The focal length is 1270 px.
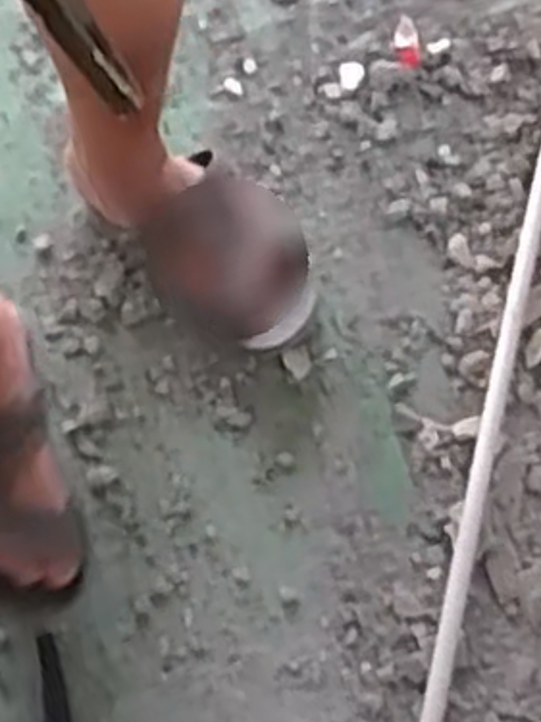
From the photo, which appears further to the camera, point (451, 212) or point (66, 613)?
point (451, 212)

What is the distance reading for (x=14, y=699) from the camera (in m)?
0.982

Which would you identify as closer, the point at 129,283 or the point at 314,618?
the point at 314,618

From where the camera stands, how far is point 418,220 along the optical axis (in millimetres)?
1120

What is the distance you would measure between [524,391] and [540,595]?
0.565 feet

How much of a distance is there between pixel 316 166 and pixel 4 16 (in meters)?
0.341

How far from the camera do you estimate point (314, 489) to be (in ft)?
3.400

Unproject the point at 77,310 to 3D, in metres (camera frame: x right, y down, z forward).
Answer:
(-0.164, -0.043, 1.103)

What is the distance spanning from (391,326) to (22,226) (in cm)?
34.4

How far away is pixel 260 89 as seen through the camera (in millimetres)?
1185

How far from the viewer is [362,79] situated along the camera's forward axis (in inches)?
46.15

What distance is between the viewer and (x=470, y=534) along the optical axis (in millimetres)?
998

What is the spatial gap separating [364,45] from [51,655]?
620 millimetres

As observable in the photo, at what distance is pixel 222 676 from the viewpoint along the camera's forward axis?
985mm

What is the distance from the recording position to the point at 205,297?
1103mm

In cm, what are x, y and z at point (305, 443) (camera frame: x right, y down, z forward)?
(2.9, 6.8, 105.1)

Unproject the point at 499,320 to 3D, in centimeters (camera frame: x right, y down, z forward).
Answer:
(19.5, -3.4, 107.3)

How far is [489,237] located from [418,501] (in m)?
0.246

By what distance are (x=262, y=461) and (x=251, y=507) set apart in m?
0.040

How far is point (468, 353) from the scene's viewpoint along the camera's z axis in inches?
41.97

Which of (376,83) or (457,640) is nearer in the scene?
(457,640)
